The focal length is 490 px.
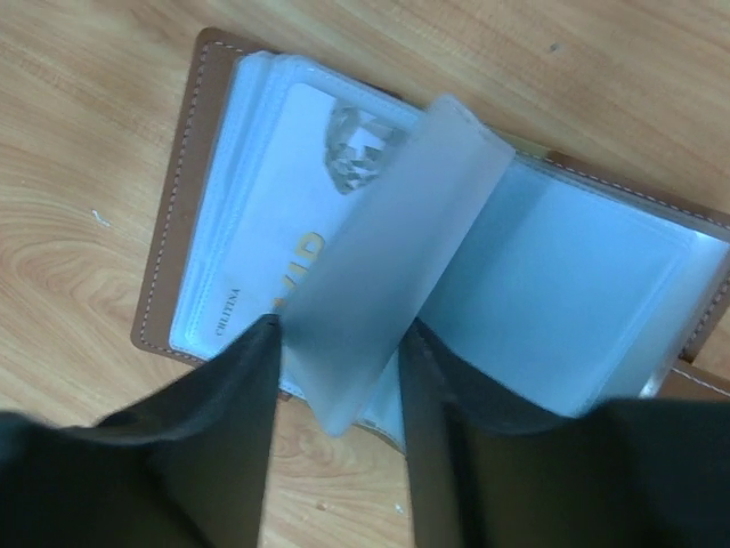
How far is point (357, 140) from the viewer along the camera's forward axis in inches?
5.10

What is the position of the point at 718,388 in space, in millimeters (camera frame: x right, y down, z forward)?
(111, 36, 159)

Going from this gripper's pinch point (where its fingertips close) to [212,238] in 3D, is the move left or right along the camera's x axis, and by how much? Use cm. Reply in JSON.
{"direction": "left", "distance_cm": 3.0}

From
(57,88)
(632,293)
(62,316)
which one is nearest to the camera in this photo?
(632,293)

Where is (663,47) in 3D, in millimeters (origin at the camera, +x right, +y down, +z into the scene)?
(79, -60, 133)

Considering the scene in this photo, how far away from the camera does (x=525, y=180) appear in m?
0.13

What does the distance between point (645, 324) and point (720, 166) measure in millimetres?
57

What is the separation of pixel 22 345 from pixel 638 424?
194mm

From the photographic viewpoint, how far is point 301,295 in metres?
0.14

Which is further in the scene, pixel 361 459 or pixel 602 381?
pixel 361 459

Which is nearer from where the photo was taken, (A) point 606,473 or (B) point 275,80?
(A) point 606,473

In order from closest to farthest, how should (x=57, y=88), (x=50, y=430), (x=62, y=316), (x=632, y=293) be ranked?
(x=50, y=430) < (x=632, y=293) < (x=57, y=88) < (x=62, y=316)

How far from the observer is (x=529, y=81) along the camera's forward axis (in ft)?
0.45

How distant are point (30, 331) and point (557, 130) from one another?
0.605 ft

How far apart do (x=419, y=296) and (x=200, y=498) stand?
7.9 cm

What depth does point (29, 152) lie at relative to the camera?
0.486 ft

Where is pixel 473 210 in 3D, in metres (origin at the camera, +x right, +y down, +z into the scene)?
(0.027, -0.016, 0.123)

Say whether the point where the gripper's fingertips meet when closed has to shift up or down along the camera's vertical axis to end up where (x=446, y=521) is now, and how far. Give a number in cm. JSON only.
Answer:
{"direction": "down", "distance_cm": 2.0}

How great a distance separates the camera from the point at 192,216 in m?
0.15

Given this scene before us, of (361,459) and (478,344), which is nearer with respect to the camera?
(478,344)

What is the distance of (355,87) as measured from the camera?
0.13m

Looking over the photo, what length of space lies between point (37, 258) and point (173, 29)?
88 millimetres

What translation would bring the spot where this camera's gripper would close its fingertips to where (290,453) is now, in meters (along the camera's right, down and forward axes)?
(-0.012, 0.047, 0.025)

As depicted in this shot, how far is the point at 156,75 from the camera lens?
14.1 cm

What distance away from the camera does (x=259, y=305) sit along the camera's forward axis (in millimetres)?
145

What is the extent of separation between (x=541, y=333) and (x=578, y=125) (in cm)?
6.0

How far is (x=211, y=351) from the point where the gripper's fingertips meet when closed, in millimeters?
34
